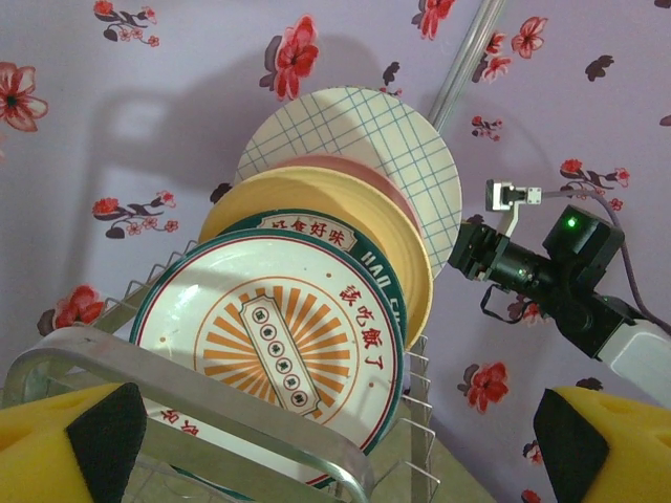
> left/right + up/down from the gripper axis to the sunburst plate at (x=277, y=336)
4.4 cm to the left, 11.7 cm down
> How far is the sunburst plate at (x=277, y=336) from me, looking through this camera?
28.2 cm
